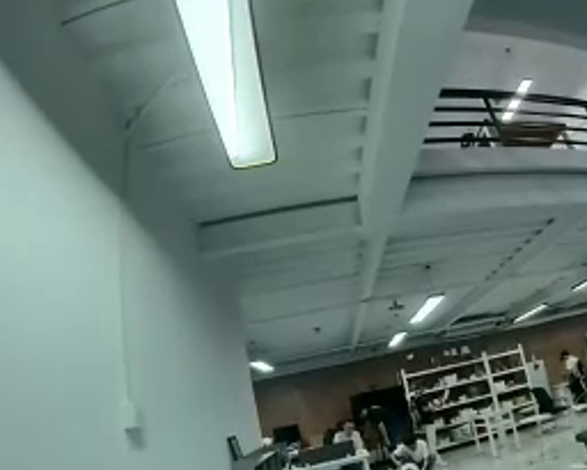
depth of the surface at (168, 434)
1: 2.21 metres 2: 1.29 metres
2
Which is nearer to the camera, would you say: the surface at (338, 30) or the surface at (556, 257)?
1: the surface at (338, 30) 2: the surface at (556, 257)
1
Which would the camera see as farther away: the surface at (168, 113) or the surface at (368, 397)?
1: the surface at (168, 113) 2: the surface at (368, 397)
2
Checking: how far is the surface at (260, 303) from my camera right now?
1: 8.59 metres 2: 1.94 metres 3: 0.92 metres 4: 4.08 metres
4
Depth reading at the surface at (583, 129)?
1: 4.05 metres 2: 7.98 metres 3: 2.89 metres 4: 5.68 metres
3
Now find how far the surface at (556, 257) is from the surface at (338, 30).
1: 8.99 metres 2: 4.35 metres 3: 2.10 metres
2
